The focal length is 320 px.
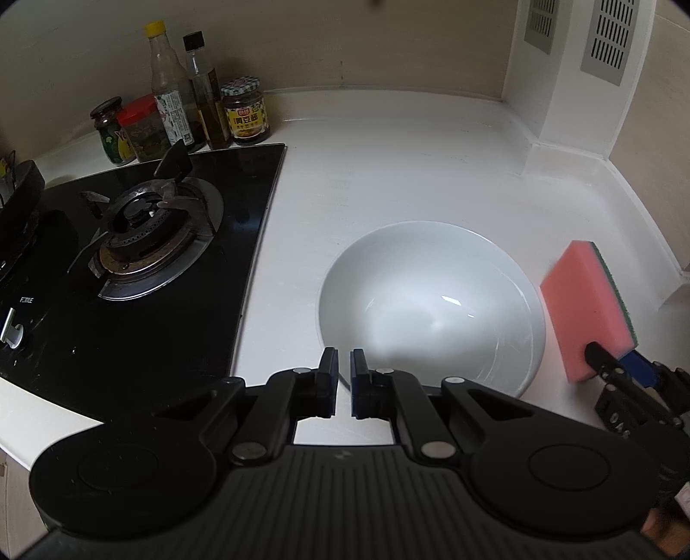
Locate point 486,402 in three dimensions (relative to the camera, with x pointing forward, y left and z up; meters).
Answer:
(0.082, -0.040, -0.035)

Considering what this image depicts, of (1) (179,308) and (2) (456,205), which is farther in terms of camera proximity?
(2) (456,205)

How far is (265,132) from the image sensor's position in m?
0.47

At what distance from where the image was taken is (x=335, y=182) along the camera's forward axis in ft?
1.30

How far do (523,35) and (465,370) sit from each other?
1.605 feet

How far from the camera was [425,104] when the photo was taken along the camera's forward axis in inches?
18.63

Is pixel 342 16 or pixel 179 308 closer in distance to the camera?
pixel 179 308

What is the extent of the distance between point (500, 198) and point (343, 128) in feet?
0.88

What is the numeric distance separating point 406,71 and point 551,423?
0.53m

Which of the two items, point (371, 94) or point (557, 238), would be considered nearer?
point (557, 238)

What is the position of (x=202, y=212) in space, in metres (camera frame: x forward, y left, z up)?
(0.295, 0.143, 0.068)

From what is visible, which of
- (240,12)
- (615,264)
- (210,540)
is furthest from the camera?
(240,12)

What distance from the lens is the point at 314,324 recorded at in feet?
0.92

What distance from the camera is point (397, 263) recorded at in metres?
0.26

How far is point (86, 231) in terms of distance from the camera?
36.4 centimetres

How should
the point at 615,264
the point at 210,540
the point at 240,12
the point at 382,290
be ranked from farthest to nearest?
1. the point at 240,12
2. the point at 615,264
3. the point at 382,290
4. the point at 210,540

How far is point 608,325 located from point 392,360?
0.598 ft

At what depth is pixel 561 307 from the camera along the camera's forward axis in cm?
25.4

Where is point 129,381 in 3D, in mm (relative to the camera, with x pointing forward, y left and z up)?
(239, 201, -94)

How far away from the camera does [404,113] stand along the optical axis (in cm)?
48.9

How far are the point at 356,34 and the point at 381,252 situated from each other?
15.00 inches

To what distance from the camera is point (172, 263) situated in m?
0.31

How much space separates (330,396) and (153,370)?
22.6 centimetres
